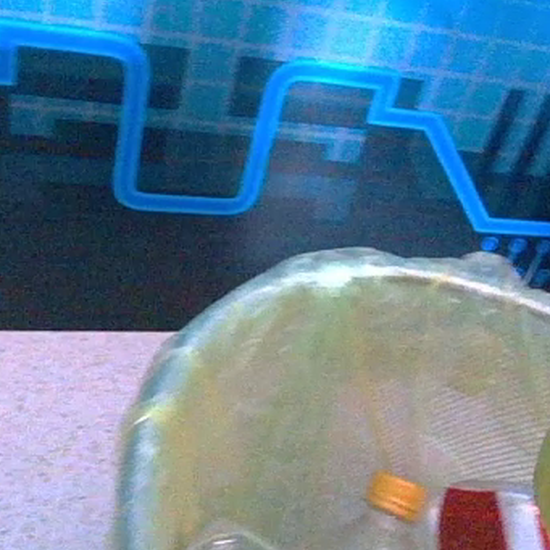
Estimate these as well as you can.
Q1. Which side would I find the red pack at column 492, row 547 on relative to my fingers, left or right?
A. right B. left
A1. A

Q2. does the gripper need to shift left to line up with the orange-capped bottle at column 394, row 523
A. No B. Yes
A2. A

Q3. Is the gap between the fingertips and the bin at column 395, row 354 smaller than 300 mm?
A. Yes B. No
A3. A

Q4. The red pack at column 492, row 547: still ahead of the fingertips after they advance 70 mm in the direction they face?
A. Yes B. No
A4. A

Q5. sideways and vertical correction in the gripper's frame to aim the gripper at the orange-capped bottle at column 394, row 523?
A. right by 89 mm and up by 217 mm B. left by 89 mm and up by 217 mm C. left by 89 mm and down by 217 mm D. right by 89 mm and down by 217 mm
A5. D

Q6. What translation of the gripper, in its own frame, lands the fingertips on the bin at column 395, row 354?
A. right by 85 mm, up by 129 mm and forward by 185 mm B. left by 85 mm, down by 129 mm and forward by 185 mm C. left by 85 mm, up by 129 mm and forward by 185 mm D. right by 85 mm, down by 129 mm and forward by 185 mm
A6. D

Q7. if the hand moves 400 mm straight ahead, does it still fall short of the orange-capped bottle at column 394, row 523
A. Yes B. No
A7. B

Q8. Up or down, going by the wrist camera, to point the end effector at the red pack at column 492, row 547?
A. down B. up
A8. A

